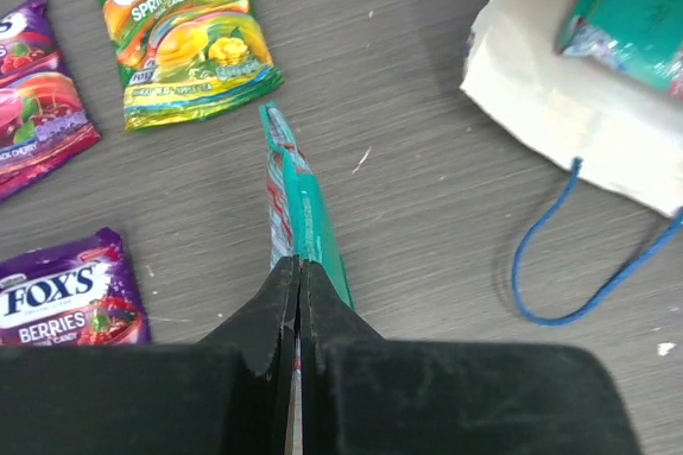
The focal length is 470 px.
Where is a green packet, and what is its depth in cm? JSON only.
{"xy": [193, 55], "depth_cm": 35.1}
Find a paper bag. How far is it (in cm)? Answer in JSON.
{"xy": [568, 108], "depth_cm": 33.7}
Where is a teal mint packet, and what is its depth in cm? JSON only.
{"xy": [626, 21], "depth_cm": 31.2}
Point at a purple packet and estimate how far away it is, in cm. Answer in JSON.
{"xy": [67, 295], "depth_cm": 34.5}
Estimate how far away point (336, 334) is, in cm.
8.6
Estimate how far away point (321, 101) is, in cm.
37.0
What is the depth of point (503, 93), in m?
0.33
